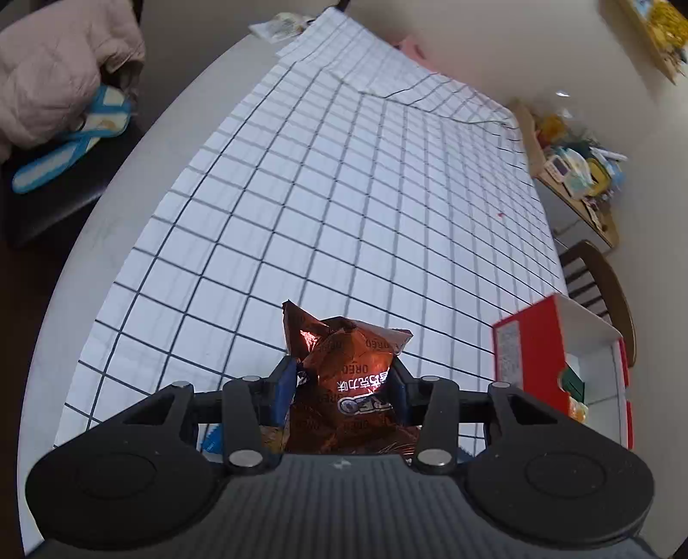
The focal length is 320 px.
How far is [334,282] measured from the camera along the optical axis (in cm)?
33.1

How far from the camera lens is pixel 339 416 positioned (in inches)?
5.20

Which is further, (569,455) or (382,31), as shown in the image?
(382,31)

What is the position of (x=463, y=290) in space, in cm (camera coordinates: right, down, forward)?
(16.4, 0.6, 41.4)

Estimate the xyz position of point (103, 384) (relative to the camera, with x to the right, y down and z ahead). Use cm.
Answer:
(-18.9, 7.7, 19.6)

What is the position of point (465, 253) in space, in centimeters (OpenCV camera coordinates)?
(18.3, -5.0, 45.2)

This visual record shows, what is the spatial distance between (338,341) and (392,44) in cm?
95.9

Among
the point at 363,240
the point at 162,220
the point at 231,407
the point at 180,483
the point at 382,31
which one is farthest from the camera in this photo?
the point at 382,31

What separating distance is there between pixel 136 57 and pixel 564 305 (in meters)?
1.069

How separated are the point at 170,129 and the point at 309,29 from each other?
474 millimetres

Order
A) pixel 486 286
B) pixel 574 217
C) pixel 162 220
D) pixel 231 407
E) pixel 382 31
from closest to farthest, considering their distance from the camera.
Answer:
pixel 231 407 → pixel 162 220 → pixel 486 286 → pixel 382 31 → pixel 574 217

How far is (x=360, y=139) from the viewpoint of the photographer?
0.461 meters

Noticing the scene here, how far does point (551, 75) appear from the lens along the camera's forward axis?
71.8cm

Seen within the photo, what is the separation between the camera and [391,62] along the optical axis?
2.113 ft

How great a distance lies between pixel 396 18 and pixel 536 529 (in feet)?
3.418

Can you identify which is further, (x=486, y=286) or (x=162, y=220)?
(x=486, y=286)

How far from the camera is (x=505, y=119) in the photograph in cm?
73.7

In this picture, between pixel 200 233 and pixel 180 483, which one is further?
pixel 200 233

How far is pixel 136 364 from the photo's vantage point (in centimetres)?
21.5

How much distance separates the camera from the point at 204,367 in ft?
0.791

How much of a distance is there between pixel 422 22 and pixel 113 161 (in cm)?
90.9

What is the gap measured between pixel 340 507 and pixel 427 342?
0.318 metres

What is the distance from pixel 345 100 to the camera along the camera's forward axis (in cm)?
49.6
